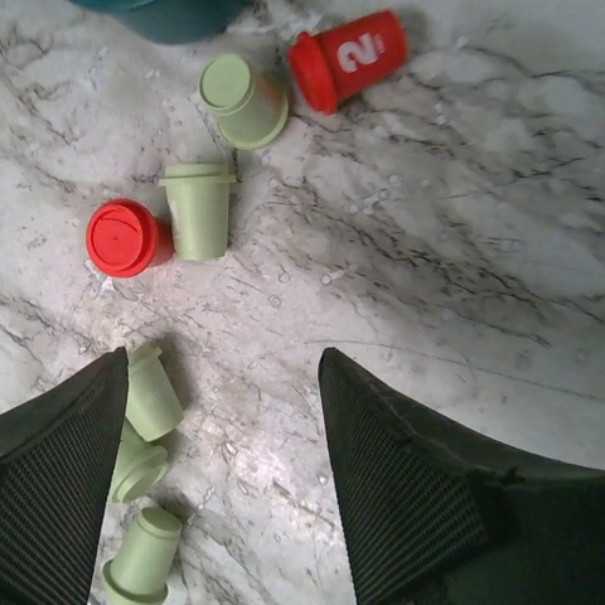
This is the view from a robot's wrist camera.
Prompt: Give me the depth of the cup at pixel 338,62. Report lengths in cm.
Response: 20.2 cm.

Prompt: Say whether the cup at pixel 338,62 is left of the gripper. True or false?
Response: false

